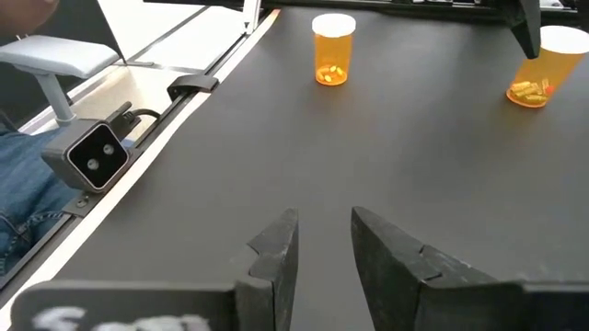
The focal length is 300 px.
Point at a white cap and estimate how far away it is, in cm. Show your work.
Position in the image: (334, 26)
Edges: (312, 25), (355, 25)
Size in the image = 355 − 312 = 43 px
Actual size ≈ 4.6 cm
Depth = focal length × actual size / size in the image = 300 × 4.6 / 43 = 32.1 cm
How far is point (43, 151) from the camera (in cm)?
21.8
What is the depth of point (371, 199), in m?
0.238
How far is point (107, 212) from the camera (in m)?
0.240
